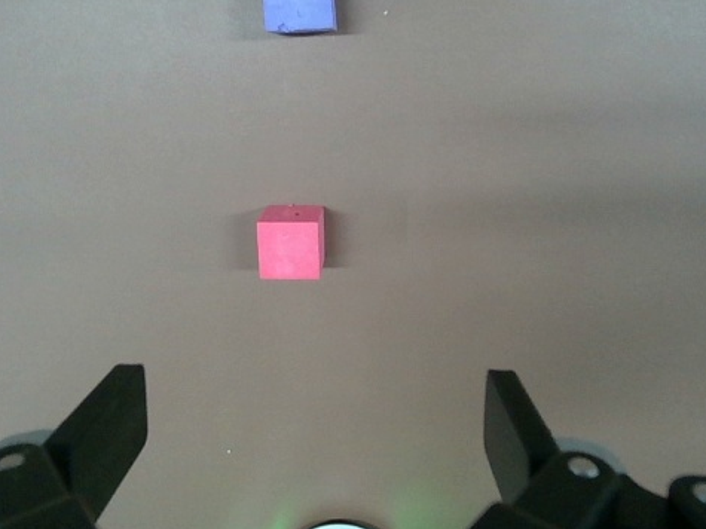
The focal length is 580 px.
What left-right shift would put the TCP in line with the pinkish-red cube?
0.050 m to the left
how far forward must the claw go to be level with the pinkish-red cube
0.388 m
